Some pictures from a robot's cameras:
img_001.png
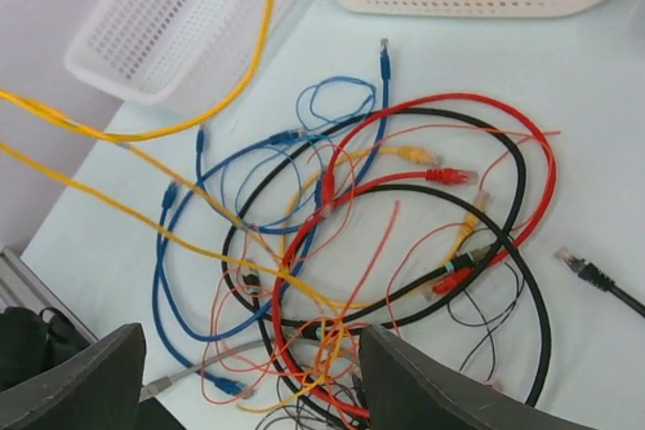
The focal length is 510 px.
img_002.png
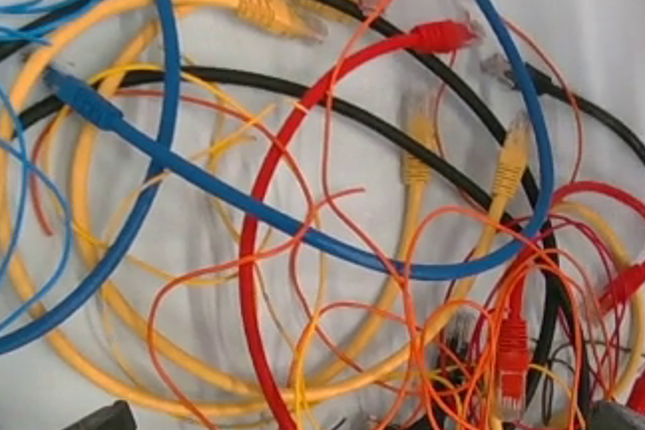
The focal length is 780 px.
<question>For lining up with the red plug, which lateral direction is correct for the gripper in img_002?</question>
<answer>Right.</answer>
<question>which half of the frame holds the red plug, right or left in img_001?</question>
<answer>Right.</answer>
